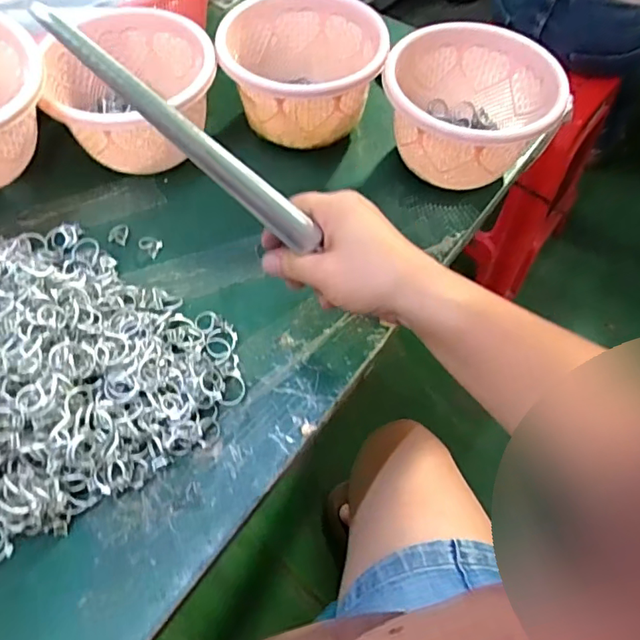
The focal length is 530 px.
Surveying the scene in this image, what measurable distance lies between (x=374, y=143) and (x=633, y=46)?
2.080ft

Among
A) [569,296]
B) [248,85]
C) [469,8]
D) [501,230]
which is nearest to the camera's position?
[248,85]

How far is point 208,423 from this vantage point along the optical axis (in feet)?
1.192

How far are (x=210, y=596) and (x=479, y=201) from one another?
811 millimetres

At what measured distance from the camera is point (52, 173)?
0.505 metres

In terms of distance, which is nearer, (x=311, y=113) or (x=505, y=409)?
(x=505, y=409)

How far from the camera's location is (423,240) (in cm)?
45.9

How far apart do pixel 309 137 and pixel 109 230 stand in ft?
0.639

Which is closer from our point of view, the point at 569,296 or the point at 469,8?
the point at 569,296

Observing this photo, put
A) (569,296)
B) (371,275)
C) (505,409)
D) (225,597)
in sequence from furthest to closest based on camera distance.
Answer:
(569,296), (225,597), (505,409), (371,275)

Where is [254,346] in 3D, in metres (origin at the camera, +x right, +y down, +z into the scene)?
(-0.050, 0.020, 0.403)

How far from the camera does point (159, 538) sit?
33.3 centimetres

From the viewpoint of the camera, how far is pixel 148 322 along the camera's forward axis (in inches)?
15.39

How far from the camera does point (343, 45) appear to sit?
1.687 ft

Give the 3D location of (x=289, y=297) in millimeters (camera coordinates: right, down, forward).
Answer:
(-25, -18, 427)

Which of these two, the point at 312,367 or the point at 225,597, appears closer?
the point at 312,367

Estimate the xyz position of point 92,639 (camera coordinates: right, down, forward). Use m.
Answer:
(-0.131, 0.184, 0.304)

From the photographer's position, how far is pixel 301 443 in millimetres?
366

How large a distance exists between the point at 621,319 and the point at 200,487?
119.1cm

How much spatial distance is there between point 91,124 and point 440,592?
483 millimetres

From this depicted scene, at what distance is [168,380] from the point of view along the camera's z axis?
36.7 cm

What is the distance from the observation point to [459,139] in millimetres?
414
